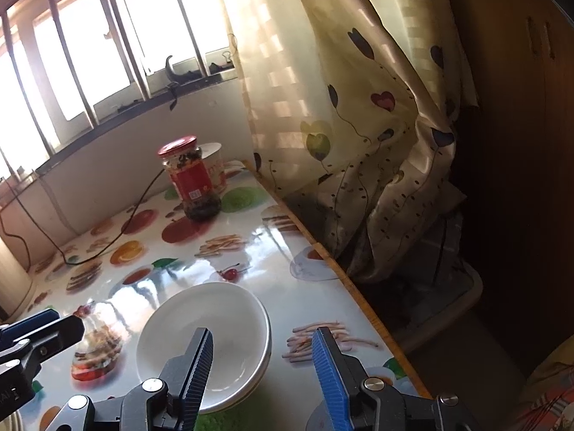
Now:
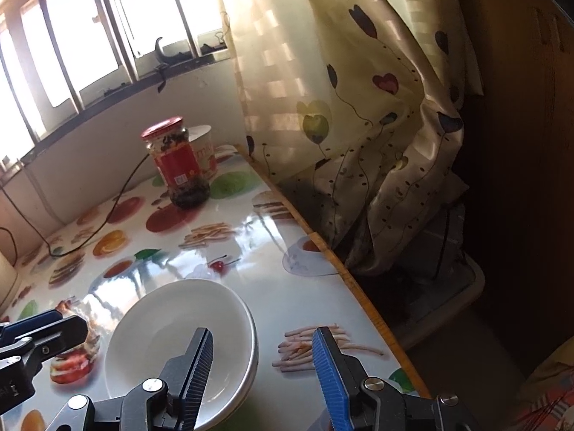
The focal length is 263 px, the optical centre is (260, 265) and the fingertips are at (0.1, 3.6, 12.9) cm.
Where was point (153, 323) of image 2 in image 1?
[176, 322]
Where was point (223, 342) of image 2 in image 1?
[237, 337]
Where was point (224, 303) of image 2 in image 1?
[242, 302]
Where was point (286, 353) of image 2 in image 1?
[294, 346]
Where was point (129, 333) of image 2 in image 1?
[155, 332]
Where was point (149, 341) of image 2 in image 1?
[174, 338]
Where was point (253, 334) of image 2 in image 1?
[268, 329]
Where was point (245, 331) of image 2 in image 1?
[260, 326]
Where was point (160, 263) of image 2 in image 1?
[178, 271]
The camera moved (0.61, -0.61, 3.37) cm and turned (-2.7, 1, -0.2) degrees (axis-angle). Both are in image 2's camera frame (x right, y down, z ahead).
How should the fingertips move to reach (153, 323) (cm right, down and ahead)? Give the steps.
Match in image 1: (176, 322)
Lens distortion: too large to triangulate
Depth by eye ≈ 17.9 cm
Right of the camera ≈ -7.9 cm
Down from the camera ≈ 4.3 cm
Offset = (right, down, depth) − fingertips = (-7.9, 4.3, 17.9) − (0.1, 3.6, 12.9) = (-8.0, 0.7, 5.0) cm
Would closing now pinch that exact spot? no
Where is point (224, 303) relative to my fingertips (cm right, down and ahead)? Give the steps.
Match in image 1: (242, 302)
Lens distortion: small
Without the rotation = (242, 302) rotated by (2.7, -1, 0.2) degrees = (237, 289)
Disparity in y = 289 − 303 = -14 px
Pixels from centre = 289 − 265 = 24 px
Depth = (focal length × move down − pixels from centre × move ahead) / disparity = (263 × (-0.61) − 24 × 3.37) / (-14) = (-160.43 − 80.88) / (-14) = -241.31 / (-14) = 17.2 cm
Right of the camera = (x − centre x) × depth / focal length = (224 − 260) × 17.2 / 263 = -2.4 cm
Down from the camera = (y − centre y) × depth / focal length = (303 − 265) × 17.2 / 263 = 2.5 cm
Offset = (right, down, depth) − fingertips = (-2.4, 2.5, 17.2) − (0.1, 3.6, 12.9) = (-2.5, -1.1, 4.3) cm
Would closing now pinch that exact spot? no
